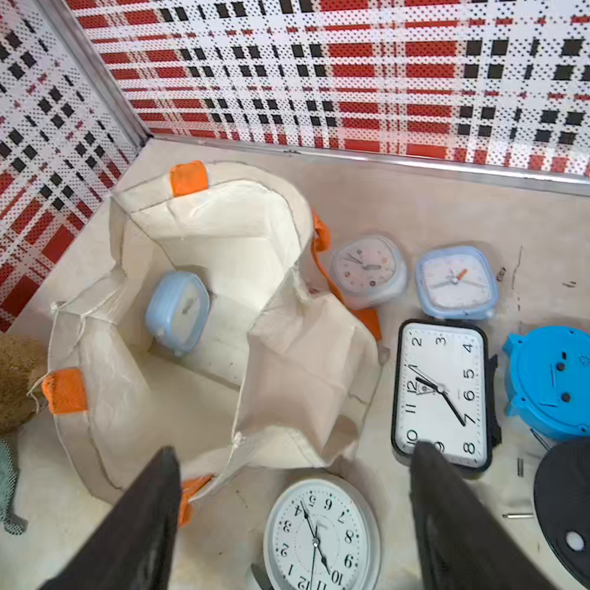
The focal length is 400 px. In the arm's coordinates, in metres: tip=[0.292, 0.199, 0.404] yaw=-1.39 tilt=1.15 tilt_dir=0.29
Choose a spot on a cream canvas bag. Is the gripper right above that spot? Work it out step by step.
Cream canvas bag: pixel (250, 242)
Spot straight below the gripper: (380, 563)
Gap right in the image ≈ -0.120 m
Gap up in the image ≈ 0.311 m
Image right, in the arm's axes = (cos(yaw), sin(yaw)) = (cos(-1.39), sin(-1.39)) = (0.180, -0.984)
Image up, in the arm's axes = (-sin(yaw), cos(yaw)) = (0.984, 0.180)
Move = gap right × image right + gap up × image up = -0.120 × (0.180, -0.984) + 0.311 × (0.984, 0.180) = (0.284, 0.174) m
Target = tip + move = (0.292, 0.199) + (0.284, 0.174) = (0.576, 0.373) m
Distance to move = √(0.284² + 0.174²) = 0.333 m
Lined up (within 0.02 m)? 0.333 ≥ 0.02, so no
